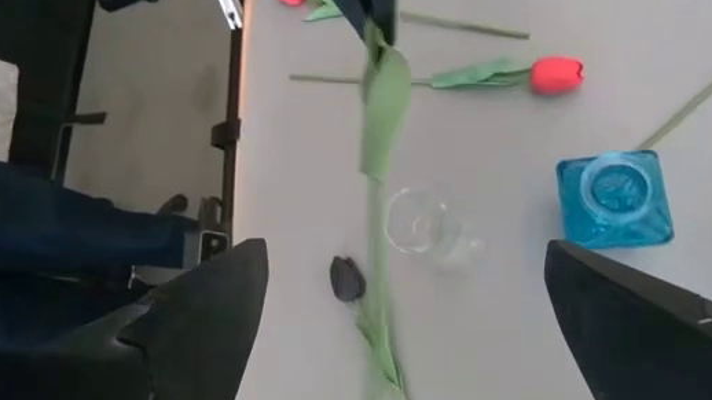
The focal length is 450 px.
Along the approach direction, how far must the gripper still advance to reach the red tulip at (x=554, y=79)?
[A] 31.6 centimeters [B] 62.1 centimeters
[A] 31.6 centimeters
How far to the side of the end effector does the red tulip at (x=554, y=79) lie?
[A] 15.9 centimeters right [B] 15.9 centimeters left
[A] 15.9 centimeters right
